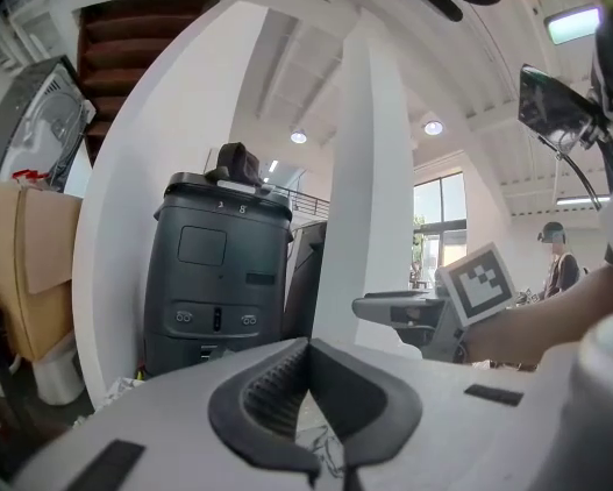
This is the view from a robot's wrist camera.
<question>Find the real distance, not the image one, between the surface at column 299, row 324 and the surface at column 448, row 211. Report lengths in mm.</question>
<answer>The distance is about 5690 mm.</answer>
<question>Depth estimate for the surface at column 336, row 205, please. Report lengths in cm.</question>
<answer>I'd estimate 61.7 cm.</answer>
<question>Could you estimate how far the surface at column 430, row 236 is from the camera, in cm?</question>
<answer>483.7 cm.</answer>
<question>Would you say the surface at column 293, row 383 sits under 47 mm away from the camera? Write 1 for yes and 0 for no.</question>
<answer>0</answer>
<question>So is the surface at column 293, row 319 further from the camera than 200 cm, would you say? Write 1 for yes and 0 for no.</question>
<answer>0</answer>
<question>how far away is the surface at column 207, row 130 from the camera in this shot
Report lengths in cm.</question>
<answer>Approximately 127.2 cm.</answer>
